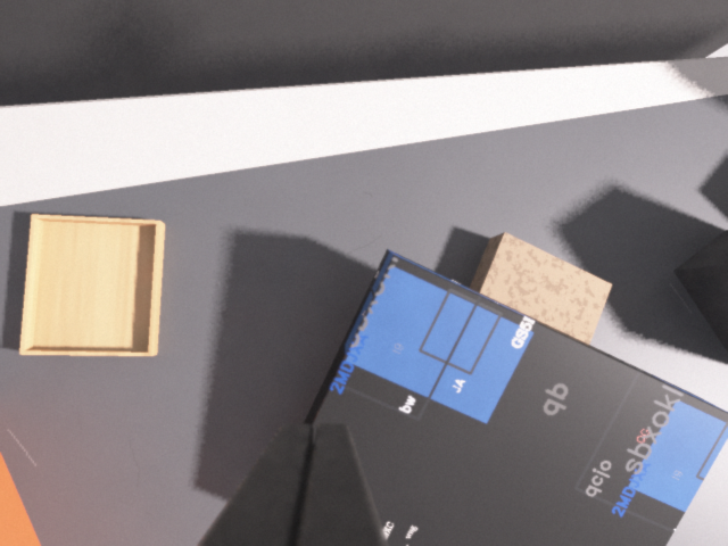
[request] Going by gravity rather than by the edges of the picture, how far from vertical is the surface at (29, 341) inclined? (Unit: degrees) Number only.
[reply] 6
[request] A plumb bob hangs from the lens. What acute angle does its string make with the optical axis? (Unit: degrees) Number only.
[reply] 10
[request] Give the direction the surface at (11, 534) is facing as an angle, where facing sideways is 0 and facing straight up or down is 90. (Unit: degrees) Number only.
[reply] 0
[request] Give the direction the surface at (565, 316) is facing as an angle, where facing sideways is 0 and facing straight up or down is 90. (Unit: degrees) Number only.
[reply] 90
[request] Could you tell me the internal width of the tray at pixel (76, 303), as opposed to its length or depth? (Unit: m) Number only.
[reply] 0.05
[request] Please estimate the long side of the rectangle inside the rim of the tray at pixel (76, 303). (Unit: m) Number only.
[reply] 0.06
